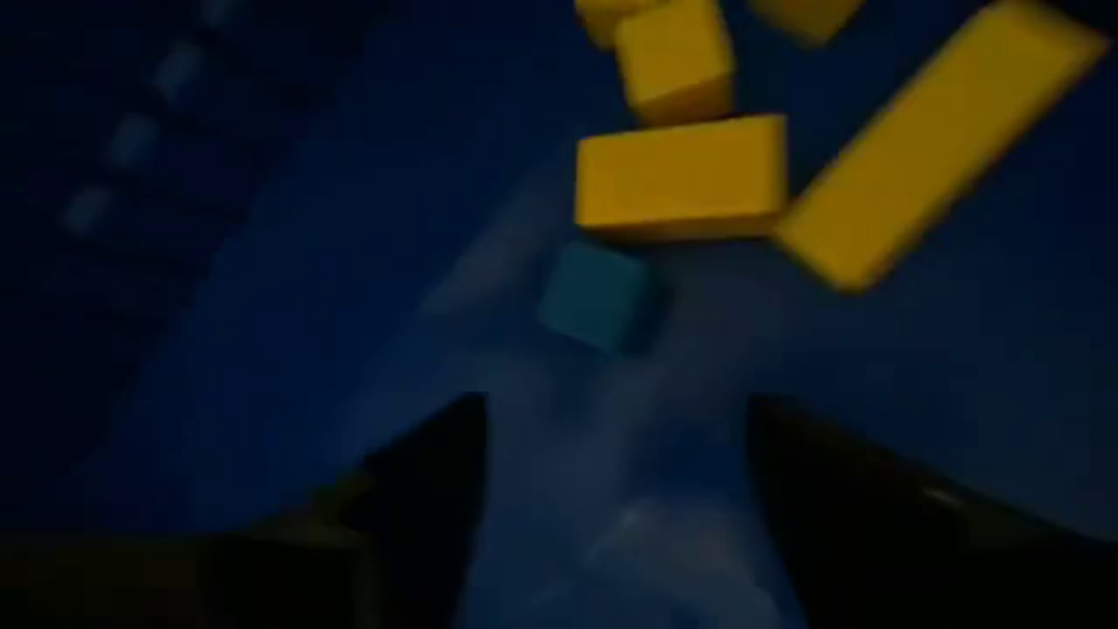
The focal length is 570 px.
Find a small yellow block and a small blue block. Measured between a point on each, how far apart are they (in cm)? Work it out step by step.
Small yellow block: pixel (673, 41), depth ≈ 18.0 cm
Small blue block: pixel (603, 289), depth ≈ 18.3 cm
Difference across the image ≈ 8.2 cm
Depth difference = 18.3 − 18.0 = 0.3 cm
Distance = √(difference across the image² + depth difference²) = √(8.2² + 0.3²) = 8.2 cm
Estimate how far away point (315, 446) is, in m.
0.23
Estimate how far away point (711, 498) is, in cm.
17.9
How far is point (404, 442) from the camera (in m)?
0.08
